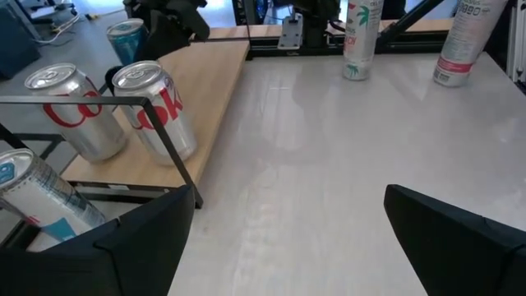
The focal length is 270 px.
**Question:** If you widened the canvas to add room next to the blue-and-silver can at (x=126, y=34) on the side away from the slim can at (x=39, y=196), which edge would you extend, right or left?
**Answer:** right

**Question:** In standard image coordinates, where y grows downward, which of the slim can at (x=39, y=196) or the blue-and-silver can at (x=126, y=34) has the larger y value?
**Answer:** the slim can

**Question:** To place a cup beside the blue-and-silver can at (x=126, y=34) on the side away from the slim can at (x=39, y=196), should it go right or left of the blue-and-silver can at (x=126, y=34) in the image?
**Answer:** right

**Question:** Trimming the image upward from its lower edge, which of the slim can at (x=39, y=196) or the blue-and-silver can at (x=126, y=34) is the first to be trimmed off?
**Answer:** the slim can

